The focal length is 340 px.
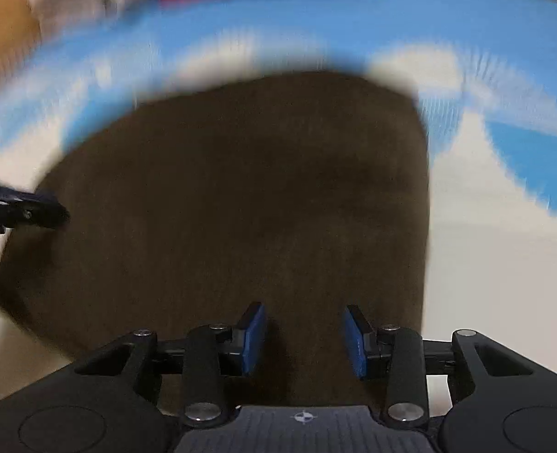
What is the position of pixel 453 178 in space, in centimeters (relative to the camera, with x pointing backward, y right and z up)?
(-30.4, 17.1, 4.7)

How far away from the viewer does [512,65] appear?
40.8 cm

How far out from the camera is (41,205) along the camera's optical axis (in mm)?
232

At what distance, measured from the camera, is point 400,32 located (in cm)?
49.1

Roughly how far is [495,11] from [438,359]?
2.665ft

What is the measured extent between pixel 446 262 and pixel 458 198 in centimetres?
7.3

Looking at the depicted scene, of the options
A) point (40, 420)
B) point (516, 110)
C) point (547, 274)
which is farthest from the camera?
point (516, 110)

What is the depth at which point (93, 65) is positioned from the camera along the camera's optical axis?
0.624 metres

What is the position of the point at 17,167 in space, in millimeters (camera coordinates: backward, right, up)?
(-456, -448, 100)

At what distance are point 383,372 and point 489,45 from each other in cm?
60.1

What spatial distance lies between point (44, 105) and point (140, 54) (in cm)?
23.5

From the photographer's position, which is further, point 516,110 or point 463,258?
point 516,110

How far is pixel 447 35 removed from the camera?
475mm

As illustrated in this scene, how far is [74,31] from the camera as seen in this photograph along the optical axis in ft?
2.834

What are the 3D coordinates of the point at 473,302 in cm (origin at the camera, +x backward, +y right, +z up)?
(-23.3, 15.1, -6.0)

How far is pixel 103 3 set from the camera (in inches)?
29.83

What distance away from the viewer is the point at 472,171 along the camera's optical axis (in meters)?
0.305

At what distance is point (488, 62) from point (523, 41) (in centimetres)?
16.6

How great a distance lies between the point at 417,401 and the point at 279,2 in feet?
2.564

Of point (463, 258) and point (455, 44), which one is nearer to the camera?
point (463, 258)

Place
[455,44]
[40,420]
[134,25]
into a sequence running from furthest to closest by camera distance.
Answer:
[134,25], [455,44], [40,420]

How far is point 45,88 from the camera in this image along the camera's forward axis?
0.629m

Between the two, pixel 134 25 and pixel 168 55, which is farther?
pixel 134 25
